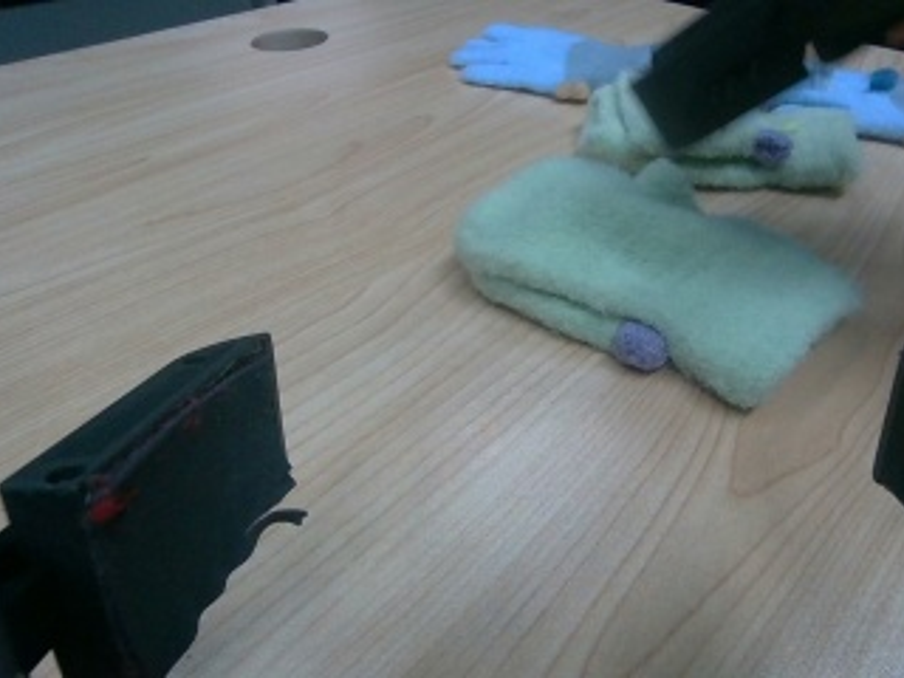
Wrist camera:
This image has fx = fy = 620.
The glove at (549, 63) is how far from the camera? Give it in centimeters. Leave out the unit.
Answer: 34.0
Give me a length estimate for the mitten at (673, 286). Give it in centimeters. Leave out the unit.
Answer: 10.8
